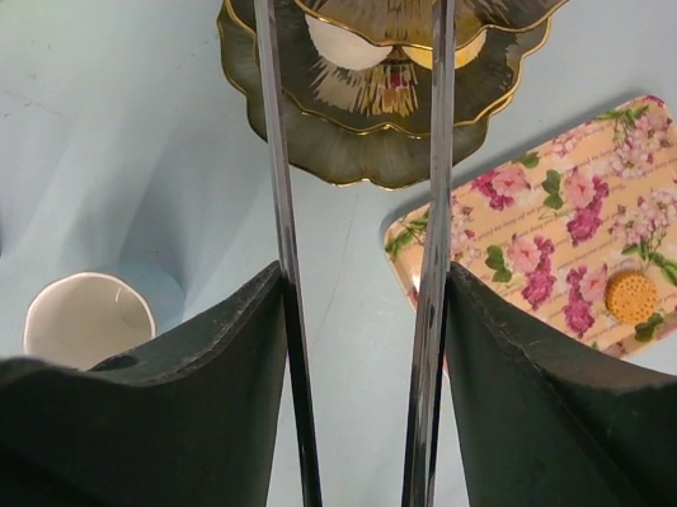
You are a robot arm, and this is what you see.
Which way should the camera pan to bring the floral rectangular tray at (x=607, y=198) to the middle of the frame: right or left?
right

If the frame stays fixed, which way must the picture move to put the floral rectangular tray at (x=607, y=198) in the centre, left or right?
left

